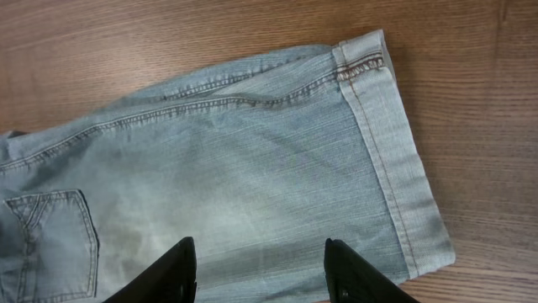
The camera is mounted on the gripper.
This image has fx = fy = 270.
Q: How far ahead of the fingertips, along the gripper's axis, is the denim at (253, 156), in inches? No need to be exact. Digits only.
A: 6
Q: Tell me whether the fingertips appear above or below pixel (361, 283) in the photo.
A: above
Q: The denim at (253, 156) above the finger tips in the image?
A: yes
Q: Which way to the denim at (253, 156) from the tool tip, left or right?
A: left
